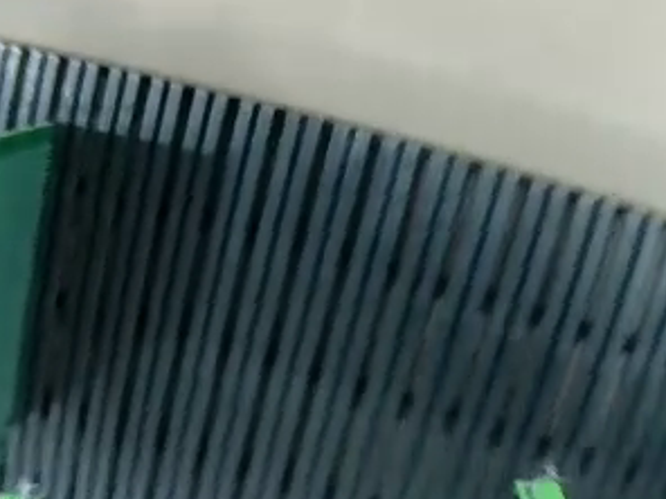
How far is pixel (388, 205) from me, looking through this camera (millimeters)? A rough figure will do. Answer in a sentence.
Relative to the camera, pixel (388, 205) sits at a depth of 258 mm.
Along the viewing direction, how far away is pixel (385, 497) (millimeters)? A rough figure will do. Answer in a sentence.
The camera is separated from pixel (385, 497) by 271 mm.
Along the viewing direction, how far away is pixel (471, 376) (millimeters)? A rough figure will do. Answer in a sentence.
In camera coordinates, pixel (471, 376) has a depth of 260 mm.
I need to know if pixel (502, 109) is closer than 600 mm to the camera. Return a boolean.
True
